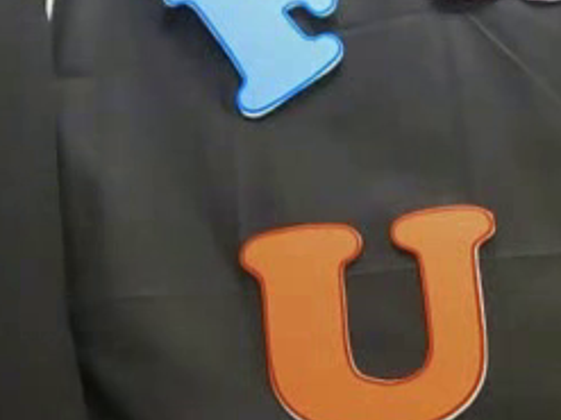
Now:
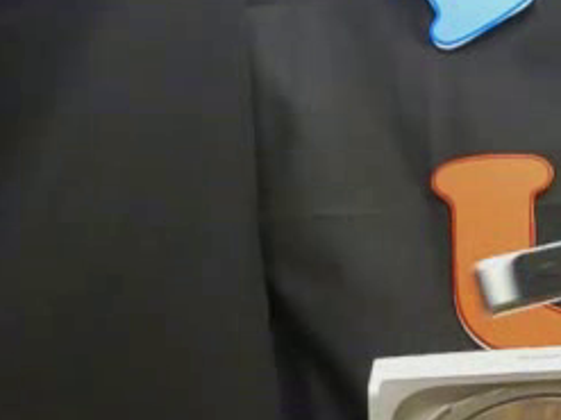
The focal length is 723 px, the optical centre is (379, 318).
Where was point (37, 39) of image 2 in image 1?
out of view
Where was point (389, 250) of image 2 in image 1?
[200, 329]
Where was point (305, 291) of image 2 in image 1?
[119, 374]
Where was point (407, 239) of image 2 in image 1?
[218, 317]
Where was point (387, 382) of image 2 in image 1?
out of view
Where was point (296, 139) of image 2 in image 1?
[104, 215]
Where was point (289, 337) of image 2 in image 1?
out of view
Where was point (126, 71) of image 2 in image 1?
out of view
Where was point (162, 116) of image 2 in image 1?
out of view
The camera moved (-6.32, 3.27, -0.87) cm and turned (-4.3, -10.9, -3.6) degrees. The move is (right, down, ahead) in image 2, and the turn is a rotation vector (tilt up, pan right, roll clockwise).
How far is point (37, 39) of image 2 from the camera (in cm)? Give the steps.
Match in image 1: out of view, so can't triangulate
Estimated depth ≈ 69.5 cm
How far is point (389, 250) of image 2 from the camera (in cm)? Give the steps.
Match in image 1: (200, 329)
Lens distortion: too large to triangulate
Estimated depth ≈ 91.2 cm
